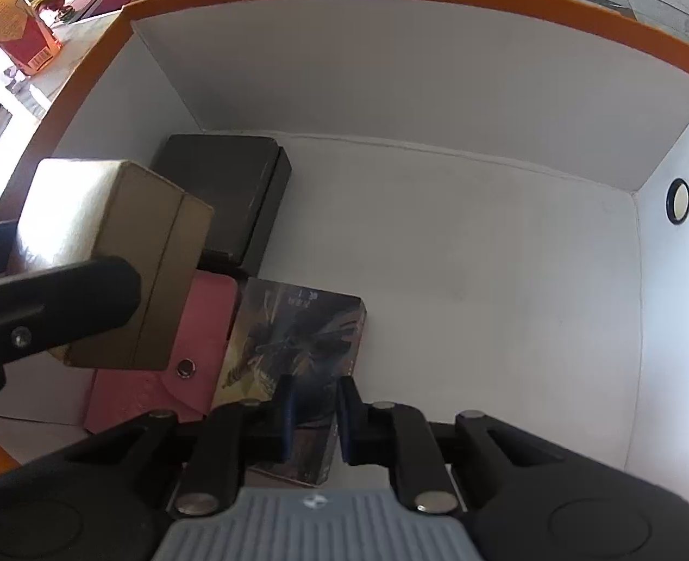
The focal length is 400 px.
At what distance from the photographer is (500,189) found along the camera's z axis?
0.712ft

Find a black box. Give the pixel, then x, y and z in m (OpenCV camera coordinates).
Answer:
(230,193), at (-0.057, -0.044, 0.198)

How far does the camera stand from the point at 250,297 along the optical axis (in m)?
0.188

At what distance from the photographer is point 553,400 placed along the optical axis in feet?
0.582

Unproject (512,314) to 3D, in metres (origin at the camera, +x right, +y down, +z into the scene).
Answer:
(0.086, 0.017, 0.194)

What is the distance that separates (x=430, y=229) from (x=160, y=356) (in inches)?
5.97

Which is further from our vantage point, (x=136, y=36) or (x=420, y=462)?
(x=136, y=36)

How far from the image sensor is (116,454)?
0.226 ft

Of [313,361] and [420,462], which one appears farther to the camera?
[313,361]

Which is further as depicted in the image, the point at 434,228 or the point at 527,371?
the point at 434,228

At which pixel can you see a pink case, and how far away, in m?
(150, 389), 0.180 m

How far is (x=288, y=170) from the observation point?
0.748ft

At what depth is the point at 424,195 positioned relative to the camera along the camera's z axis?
0.222m

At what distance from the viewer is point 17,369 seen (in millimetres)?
129

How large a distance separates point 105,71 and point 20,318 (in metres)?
0.160

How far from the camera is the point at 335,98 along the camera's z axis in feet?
0.680

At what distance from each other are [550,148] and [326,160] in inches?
5.18

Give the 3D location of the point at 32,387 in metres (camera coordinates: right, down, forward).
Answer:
(-0.139, 0.048, 0.139)

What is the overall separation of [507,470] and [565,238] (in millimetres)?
176
